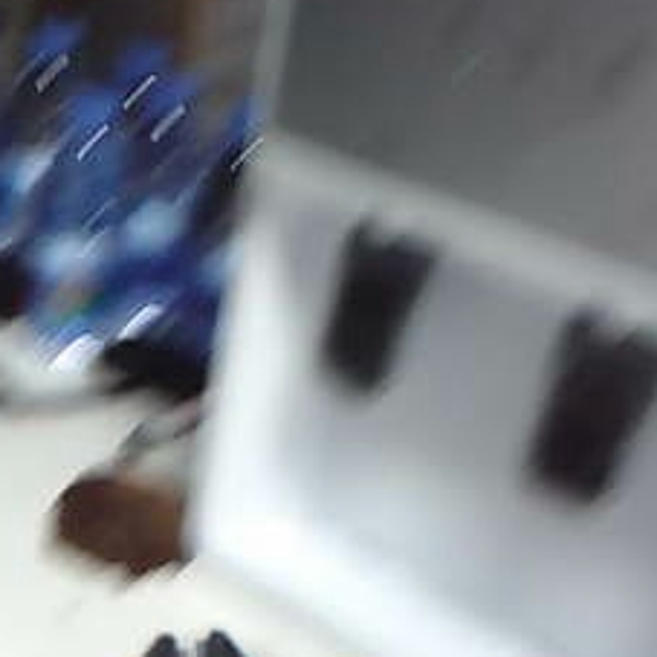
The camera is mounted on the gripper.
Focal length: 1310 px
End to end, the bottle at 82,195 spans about 18.0 cm.
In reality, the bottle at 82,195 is 5.0 cm wide.
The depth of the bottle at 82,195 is 82.6 cm.
